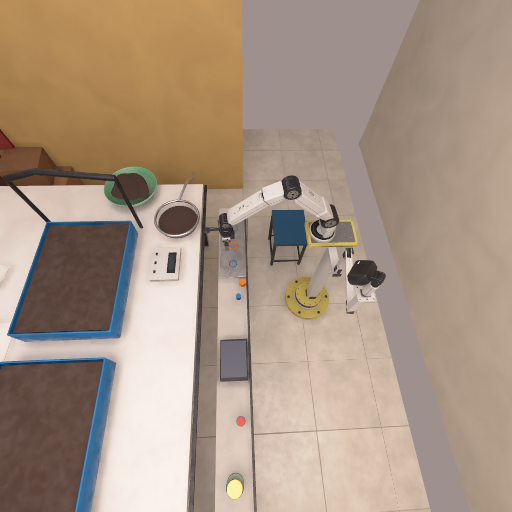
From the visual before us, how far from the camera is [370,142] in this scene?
3096 millimetres

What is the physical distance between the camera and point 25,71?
1923 mm

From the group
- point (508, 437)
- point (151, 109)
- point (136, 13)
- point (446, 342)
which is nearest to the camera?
point (508, 437)

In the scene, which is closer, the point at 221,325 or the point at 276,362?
the point at 221,325

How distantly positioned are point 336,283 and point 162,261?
4.867 ft

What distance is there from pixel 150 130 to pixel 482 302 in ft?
8.479

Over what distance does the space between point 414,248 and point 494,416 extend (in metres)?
1.195

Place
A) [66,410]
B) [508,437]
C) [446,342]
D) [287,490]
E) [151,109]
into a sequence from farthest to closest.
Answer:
[151,109] → [446,342] → [287,490] → [508,437] → [66,410]

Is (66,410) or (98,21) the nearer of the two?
(66,410)

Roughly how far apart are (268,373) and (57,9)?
2.596 m

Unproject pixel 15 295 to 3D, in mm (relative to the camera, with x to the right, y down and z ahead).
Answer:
(-1376, 226, 1689)

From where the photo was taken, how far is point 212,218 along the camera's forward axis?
9.259 ft

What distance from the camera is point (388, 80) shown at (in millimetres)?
2703

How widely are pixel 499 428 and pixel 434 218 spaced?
1.311 m

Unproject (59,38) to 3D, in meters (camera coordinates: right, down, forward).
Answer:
(-1.177, -1.303, 1.769)

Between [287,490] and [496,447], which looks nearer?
[496,447]

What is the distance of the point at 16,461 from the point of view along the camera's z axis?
122.4 centimetres

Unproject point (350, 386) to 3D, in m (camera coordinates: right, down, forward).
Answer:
(0.691, 0.954, 2.158)

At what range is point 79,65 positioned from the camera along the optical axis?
6.256ft

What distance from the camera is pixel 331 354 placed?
226.1cm

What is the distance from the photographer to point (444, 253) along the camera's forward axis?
6.620 feet

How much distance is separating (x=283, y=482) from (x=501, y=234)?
1946mm

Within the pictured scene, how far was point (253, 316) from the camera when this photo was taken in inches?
93.70
